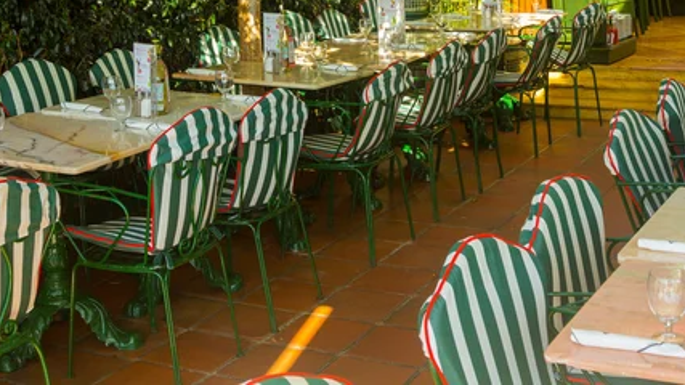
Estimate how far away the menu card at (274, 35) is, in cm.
721.5
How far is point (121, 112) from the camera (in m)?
5.570
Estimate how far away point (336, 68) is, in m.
7.258
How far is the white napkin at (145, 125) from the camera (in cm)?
561.3
